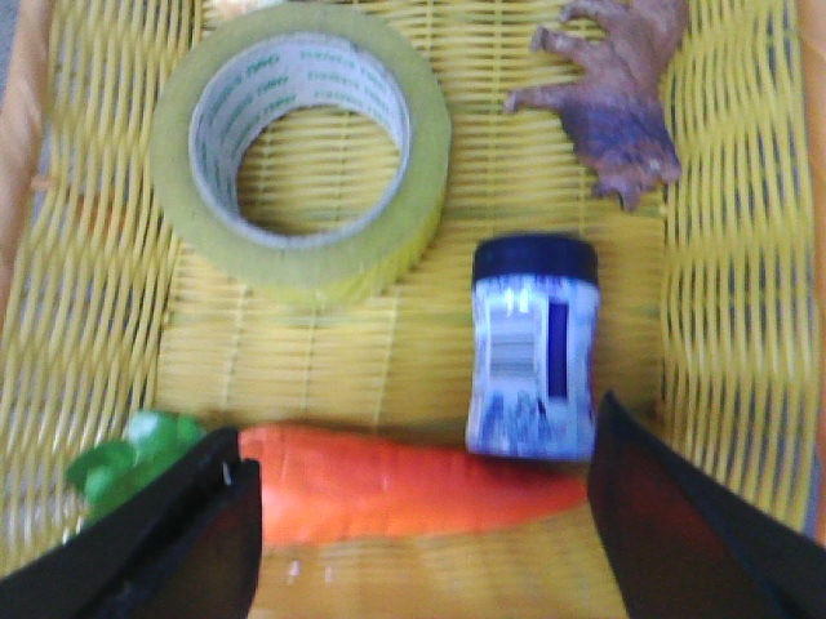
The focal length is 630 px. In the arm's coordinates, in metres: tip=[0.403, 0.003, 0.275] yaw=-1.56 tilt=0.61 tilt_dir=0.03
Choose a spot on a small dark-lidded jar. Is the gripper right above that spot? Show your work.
Small dark-lidded jar: at (532, 350)
Spot straight below the gripper: (428, 463)
Gap right in the image: about 0.037 m
Gap up in the image: about 0.038 m
Image right, in the arm's axes = (cos(yaw), sin(yaw)) = (cos(-1.56), sin(-1.56)) = (0.011, -1.000)
Image up, in the arm's axes = (-sin(yaw), cos(yaw)) = (1.000, 0.011)
Move = gap right * image right + gap up * image up = 0.037 * (0.011, -1.000) + 0.038 * (1.000, 0.011) = (0.038, -0.037) m
Target = tip + move = (0.403, 0.003) + (0.038, -0.037) = (0.441, -0.034) m
Distance to move = sqrt(0.038^2 + (-0.037)^2) = 0.053 m
Lined up (within 0.02 m)? 0.053 >= 0.02, so no
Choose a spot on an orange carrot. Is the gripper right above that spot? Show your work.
Orange carrot: at (402, 485)
Spot straight below the gripper: (428, 463)
Gap right in the image: about -0.010 m
Gap up in the image: about -0.008 m
Image right, in the arm's axes = (cos(yaw), sin(yaw)) = (cos(-1.56), sin(-1.56)) = (0.011, -1.000)
Image up, in the arm's axes = (-sin(yaw), cos(yaw)) = (1.000, 0.011)
Move = gap right * image right + gap up * image up = -0.010 * (0.011, -1.000) + (-0.008) * (1.000, 0.011) = (-0.008, 0.010) m
Target = tip + move = (0.403, 0.003) + (-0.008, 0.010) = (0.395, 0.013) m
Distance to move = sqrt((-0.008)^2 + 0.010^2) = 0.013 m
Lined up (within 0.02 m)? 0.013 < 0.02, so yes
